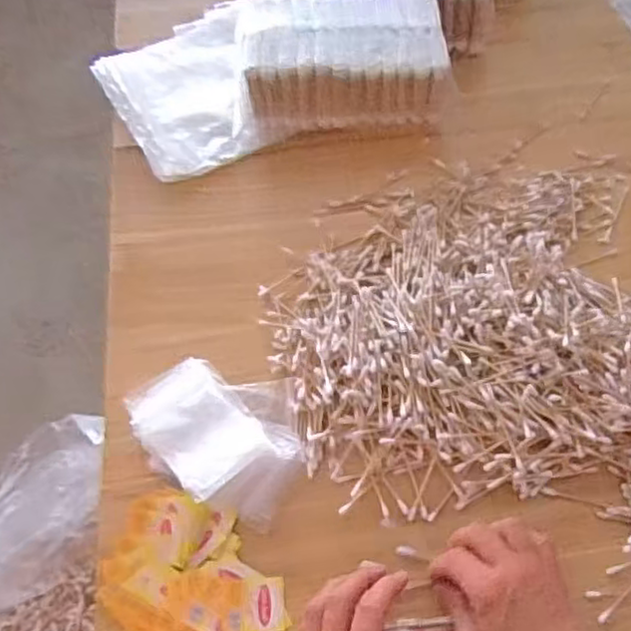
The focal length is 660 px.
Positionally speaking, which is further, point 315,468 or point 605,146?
point 605,146

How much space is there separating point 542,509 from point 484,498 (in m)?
0.043

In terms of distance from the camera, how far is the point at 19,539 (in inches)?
33.40

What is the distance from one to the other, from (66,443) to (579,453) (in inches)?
26.51

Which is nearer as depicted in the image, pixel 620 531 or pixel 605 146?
pixel 620 531

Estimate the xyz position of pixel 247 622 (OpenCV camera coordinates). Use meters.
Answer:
(-0.046, 0.213, 0.451)

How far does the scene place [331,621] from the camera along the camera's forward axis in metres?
0.405

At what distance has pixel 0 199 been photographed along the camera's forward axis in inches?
58.66

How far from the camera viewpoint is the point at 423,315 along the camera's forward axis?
529 millimetres

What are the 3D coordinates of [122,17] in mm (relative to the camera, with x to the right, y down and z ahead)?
(-212, -333, 824)

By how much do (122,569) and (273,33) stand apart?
1.576 ft

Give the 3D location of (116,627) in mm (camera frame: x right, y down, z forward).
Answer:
(-136, 217, 462)

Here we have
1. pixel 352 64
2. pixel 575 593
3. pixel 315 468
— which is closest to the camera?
pixel 575 593

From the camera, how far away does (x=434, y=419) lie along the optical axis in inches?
19.31

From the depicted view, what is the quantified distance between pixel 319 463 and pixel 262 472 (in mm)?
43

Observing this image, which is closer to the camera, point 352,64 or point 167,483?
point 167,483

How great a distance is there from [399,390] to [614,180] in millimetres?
301

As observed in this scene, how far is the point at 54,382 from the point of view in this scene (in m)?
1.191

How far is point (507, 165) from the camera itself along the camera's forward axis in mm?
617

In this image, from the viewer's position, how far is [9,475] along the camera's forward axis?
86.7 cm

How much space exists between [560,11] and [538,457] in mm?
524

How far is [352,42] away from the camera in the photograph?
0.644m

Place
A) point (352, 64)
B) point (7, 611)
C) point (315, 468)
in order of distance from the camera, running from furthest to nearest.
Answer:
point (7, 611) → point (352, 64) → point (315, 468)
